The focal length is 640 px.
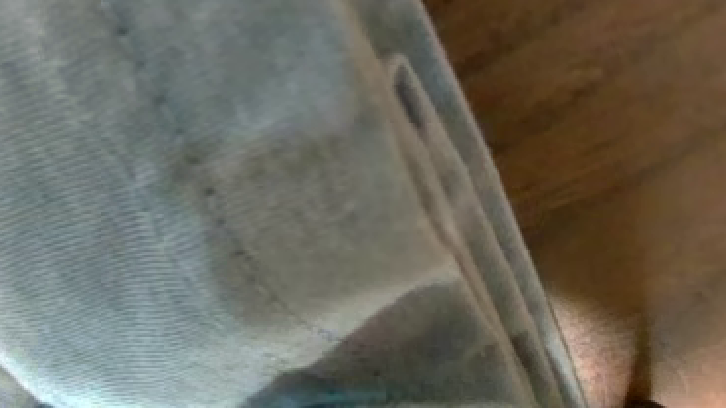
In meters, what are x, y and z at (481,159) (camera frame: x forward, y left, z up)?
(0.075, -0.014, 0.005)

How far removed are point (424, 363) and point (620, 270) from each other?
28mm

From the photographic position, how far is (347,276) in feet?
0.242

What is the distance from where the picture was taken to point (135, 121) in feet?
0.220

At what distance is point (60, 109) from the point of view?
6.7 centimetres

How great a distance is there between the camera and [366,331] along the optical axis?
0.262 feet

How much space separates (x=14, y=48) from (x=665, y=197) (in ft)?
0.247

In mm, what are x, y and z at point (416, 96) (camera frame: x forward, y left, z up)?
(71, -6, 12)

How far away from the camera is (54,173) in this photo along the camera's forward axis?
0.070 metres

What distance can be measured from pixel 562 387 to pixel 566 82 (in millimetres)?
42

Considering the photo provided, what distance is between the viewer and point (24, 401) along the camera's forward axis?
0.089 metres

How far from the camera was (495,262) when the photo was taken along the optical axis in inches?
3.12

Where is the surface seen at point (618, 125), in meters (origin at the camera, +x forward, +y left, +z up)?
(0.075, -0.029, 0.009)

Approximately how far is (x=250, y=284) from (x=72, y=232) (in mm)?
21

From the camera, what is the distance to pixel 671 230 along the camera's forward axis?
80mm

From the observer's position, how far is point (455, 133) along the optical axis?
73 millimetres
